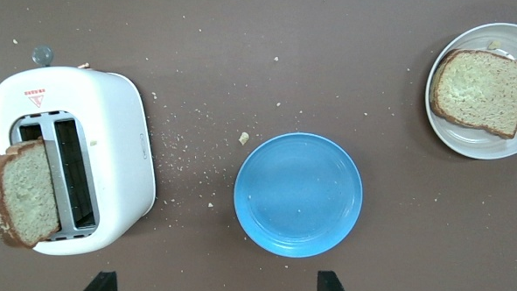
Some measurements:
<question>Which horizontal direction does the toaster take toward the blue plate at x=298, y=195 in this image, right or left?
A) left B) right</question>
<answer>B</answer>
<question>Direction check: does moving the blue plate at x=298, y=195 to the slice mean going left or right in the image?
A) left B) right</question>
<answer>A</answer>
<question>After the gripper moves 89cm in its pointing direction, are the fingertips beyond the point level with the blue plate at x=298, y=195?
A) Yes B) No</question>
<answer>A</answer>
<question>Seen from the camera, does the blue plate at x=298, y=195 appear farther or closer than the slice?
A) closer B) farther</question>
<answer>B</answer>
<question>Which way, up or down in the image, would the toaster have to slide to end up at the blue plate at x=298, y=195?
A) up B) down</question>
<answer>B</answer>
